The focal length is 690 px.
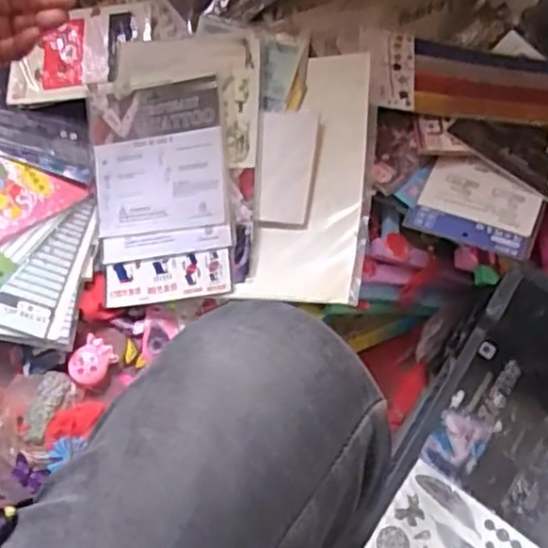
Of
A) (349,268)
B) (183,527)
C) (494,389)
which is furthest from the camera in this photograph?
(494,389)

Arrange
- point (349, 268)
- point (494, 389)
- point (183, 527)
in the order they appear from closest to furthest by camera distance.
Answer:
point (183, 527) → point (349, 268) → point (494, 389)

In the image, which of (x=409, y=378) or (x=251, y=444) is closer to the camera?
(x=251, y=444)

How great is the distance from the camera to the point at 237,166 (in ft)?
2.52

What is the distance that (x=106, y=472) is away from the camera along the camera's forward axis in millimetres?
326

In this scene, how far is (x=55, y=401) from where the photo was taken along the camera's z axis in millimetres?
759

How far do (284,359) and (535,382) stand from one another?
542 millimetres

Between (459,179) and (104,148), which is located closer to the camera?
(459,179)

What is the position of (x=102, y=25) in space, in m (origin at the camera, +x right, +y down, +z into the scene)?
(-0.212, -0.305, 0.835)

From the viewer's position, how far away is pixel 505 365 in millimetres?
778

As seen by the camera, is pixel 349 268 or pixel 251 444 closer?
pixel 251 444

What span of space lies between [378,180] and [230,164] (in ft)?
0.54

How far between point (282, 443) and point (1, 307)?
1.734ft

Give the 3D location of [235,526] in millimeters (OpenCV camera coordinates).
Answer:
(-17, 109, 303)

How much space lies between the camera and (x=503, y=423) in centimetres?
75.7

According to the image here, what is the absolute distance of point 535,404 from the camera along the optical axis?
766 millimetres

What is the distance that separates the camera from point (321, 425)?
1.042 feet

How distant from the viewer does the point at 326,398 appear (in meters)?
0.32

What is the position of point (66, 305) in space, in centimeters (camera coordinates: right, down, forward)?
(-23.4, 3.5, 77.5)

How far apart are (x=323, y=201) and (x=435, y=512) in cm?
33.8

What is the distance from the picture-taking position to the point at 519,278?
65.1cm

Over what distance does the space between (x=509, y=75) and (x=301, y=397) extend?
62.1 centimetres

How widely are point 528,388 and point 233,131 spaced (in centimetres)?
43.1
